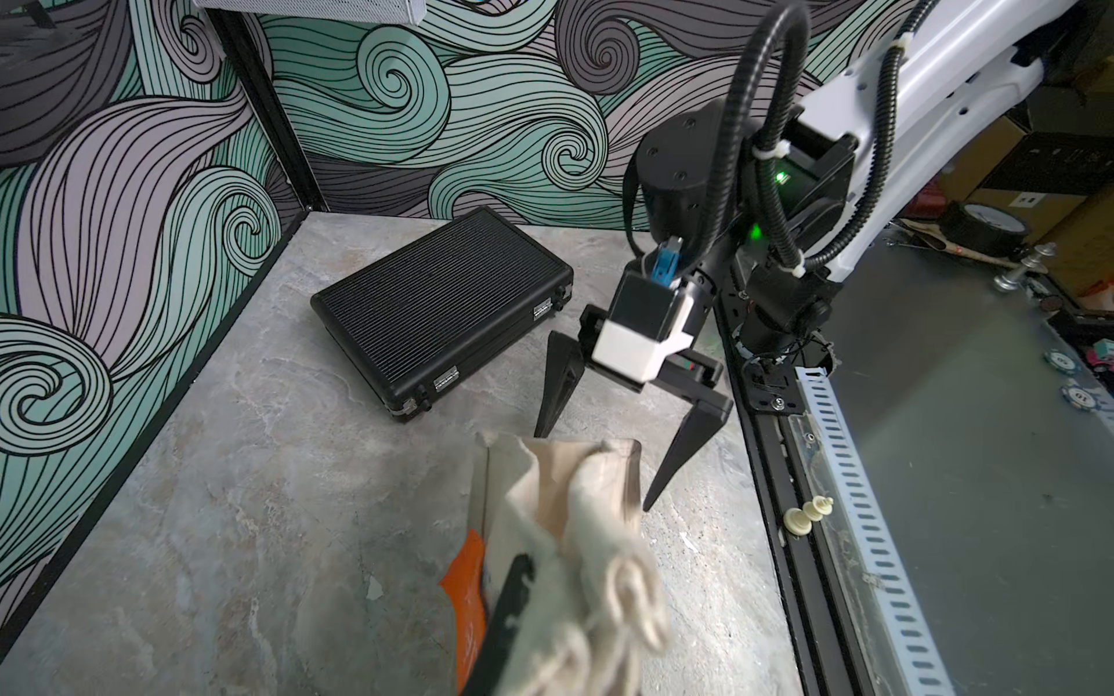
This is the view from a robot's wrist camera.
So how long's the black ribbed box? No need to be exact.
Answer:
29 cm
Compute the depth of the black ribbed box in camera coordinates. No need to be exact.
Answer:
50 cm
